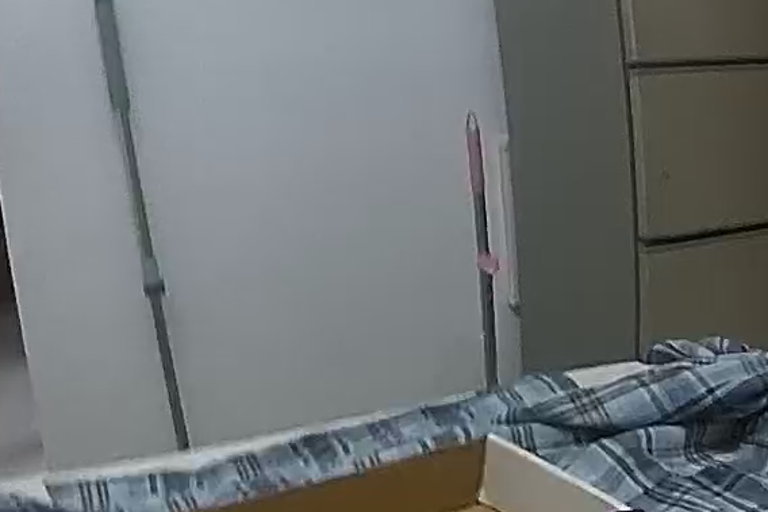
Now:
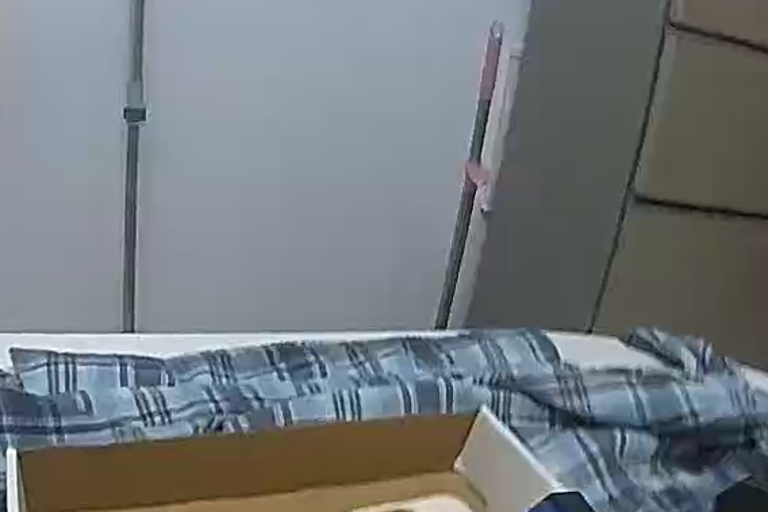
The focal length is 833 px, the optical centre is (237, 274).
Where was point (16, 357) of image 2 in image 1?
[52, 489]
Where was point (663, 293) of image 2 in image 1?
[695, 323]
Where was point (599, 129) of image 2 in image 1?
[594, 189]
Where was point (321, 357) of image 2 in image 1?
[344, 439]
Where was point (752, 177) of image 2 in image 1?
[750, 189]
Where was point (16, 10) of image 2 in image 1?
[22, 211]
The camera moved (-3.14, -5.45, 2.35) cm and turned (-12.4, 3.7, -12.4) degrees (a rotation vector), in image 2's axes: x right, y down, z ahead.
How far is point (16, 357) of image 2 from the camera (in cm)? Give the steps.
Match in image 1: (52, 489)
Lens distortion: too large to triangulate
Estimated depth ≈ 47.2 cm
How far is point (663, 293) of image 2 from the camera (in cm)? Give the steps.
Match in image 1: (695, 323)
Lens distortion: too large to triangulate
Estimated depth ≈ 113.8 cm
